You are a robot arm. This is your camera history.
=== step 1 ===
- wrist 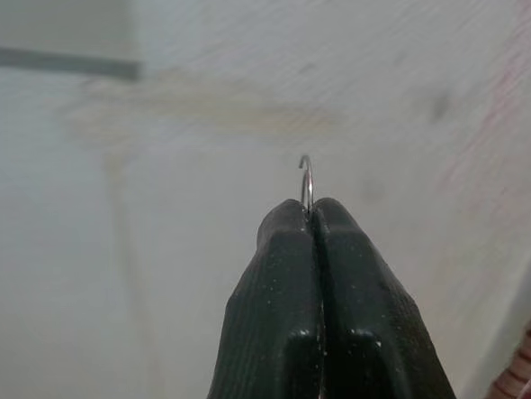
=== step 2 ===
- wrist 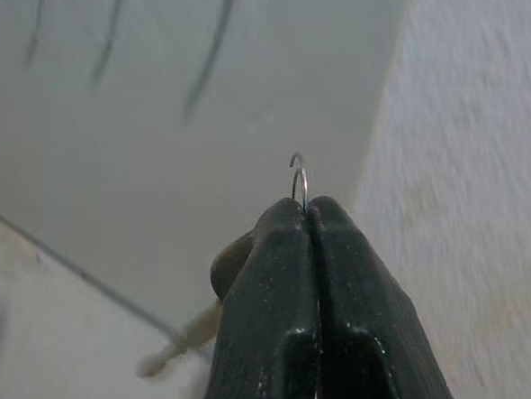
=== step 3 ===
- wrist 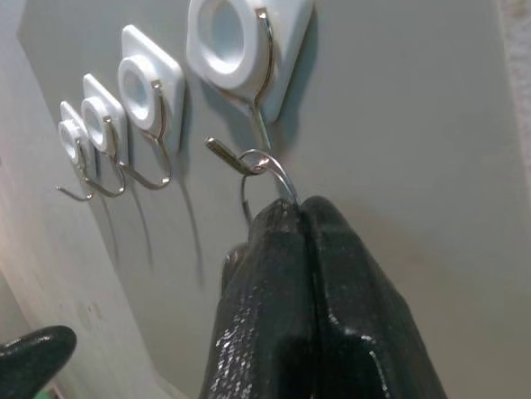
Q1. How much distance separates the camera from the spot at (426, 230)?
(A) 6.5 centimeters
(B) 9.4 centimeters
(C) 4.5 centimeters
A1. B

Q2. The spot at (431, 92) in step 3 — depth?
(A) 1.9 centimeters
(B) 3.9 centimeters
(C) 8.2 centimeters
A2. C

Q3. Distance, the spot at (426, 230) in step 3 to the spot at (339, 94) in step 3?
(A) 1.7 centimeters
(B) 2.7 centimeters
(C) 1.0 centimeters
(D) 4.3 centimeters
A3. D

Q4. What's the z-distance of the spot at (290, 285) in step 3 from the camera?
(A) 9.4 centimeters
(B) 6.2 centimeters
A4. B

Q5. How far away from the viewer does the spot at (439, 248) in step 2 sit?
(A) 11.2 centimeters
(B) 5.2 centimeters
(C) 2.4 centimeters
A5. A

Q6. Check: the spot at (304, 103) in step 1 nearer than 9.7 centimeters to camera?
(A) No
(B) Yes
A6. A

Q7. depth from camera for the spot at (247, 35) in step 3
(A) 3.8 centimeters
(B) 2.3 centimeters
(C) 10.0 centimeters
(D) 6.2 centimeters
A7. C

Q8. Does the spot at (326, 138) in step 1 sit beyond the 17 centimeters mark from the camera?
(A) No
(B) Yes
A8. B

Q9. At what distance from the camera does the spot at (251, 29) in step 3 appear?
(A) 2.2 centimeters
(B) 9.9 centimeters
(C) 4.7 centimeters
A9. B

